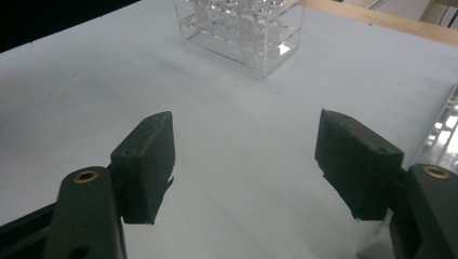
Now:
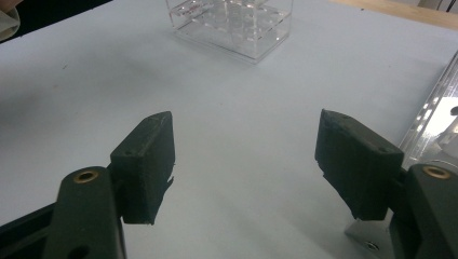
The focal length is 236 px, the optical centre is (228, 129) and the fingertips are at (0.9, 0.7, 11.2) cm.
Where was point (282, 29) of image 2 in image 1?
[291, 43]
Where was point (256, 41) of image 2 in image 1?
[266, 55]
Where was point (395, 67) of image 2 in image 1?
[404, 84]
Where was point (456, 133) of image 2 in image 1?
out of view
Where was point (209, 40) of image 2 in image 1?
[218, 51]
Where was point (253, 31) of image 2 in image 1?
[263, 45]
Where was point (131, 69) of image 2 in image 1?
[139, 78]
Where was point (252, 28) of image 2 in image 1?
[262, 42]
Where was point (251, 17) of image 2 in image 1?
[261, 31]
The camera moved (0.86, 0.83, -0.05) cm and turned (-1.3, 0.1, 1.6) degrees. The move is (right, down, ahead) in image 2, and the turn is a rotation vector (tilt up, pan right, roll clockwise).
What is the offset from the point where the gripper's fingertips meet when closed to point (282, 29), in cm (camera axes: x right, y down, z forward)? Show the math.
Same point in image 1: (291, 43)
Lens distortion: small
With the camera's turn undone = (291, 43) rotated by (1.3, -0.1, -1.6) degrees = (289, 35)
Disparity in x = 289 − 282 = 7 px, too small to triangulate
Estimated depth ≈ 31.2 cm
Right of the camera = (x − centre x) × depth / focal length = (282 − 228) × 31.2 / 236 = 7.1 cm
Down from the camera = (y − centre y) × depth / focal length = (29 − 129) × 31.2 / 236 = -13.2 cm
Offset = (right, down, depth) − fingertips = (7.1, -13.2, 31.2) − (0.9, 0.7, 11.2) = (6.2, -13.9, 20.0) cm
Between the fingers? no
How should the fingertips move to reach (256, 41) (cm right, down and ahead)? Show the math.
Same point in image 1: (266, 55)
Lens distortion: small
With the camera's turn undone = (266, 55) rotated by (1.3, -0.1, -1.6) degrees = (264, 48)
Disparity in x = 264 − 256 = 8 px, too small to triangulate
Estimated depth ≈ 26.8 cm
Right of the camera = (x − centre x) × depth / focal length = (256 − 228) × 26.8 / 236 = 3.2 cm
Down from the camera = (y − centre y) × depth / focal length = (41 − 129) × 26.8 / 236 = -10.0 cm
Offset = (right, down, depth) − fingertips = (3.2, -10.0, 26.8) − (0.9, 0.7, 11.2) = (2.3, -10.7, 15.6) cm
Between the fingers? no
